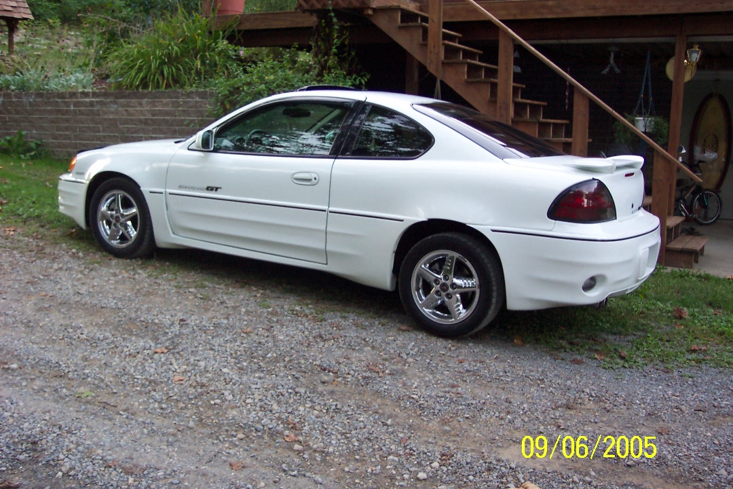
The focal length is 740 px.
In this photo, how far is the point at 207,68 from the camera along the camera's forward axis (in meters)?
11.2

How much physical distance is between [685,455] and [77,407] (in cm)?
301

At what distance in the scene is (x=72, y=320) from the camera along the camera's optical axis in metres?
4.99

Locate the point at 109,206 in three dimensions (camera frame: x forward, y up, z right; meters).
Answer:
(6.56, 0.33, -2.28)

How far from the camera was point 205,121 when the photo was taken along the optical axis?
10.4 meters

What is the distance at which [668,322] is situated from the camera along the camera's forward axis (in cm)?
559

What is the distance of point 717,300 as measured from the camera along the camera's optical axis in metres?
6.12

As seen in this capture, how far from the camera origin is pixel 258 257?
19.0 ft

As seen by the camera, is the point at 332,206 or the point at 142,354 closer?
the point at 142,354

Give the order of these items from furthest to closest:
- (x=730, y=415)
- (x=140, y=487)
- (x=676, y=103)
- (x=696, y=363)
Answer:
(x=676, y=103) > (x=696, y=363) > (x=730, y=415) > (x=140, y=487)

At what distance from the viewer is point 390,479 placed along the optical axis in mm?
3229

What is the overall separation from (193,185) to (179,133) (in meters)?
4.99

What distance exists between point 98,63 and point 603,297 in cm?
1133

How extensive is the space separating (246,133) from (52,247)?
236cm

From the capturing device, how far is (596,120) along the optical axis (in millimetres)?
12828

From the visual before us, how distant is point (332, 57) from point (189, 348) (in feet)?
22.0

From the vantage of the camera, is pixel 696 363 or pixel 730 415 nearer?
pixel 730 415

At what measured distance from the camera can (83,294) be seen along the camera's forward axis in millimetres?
5574

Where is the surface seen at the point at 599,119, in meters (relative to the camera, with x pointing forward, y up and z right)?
(12.80, 2.17, 4.04)

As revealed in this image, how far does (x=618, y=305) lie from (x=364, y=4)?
5418mm

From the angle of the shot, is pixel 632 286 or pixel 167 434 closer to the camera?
pixel 167 434

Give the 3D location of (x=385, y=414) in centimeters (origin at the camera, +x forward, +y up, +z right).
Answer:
(385, -88, 10)

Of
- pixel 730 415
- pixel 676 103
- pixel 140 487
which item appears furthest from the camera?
pixel 676 103
